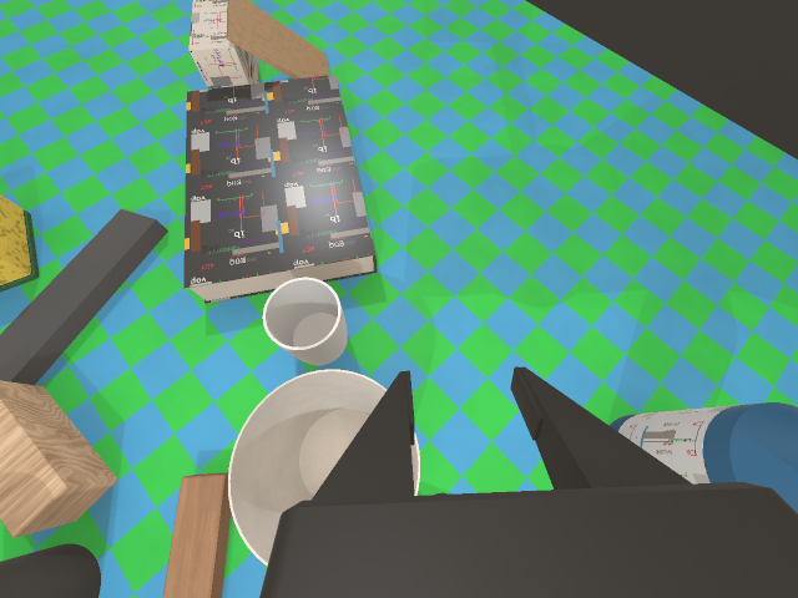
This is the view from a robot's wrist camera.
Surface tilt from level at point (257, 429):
88°
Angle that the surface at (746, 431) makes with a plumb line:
33°
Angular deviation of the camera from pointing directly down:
22°
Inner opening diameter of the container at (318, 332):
4.5 centimeters
